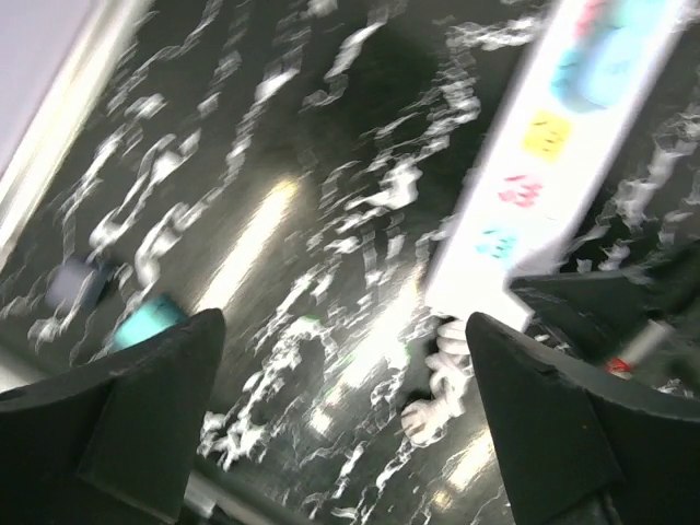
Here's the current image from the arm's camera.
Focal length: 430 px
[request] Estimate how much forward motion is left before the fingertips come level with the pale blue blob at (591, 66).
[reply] Around 17.7 cm forward.
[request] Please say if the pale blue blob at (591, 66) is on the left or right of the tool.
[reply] My answer: right.
